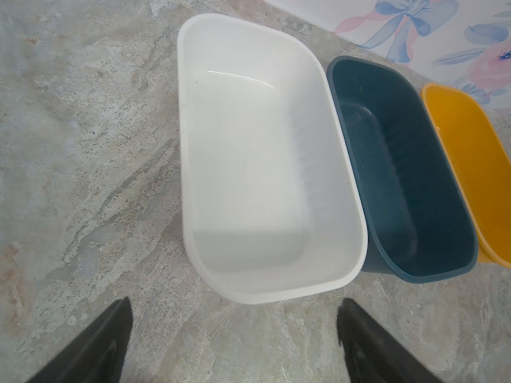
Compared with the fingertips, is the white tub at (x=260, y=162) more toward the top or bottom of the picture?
top
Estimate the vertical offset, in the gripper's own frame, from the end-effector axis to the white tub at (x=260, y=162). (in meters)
down: 0.025 metres
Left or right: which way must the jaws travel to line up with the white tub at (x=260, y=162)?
right
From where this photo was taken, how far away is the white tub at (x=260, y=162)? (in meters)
roughly 0.274 metres
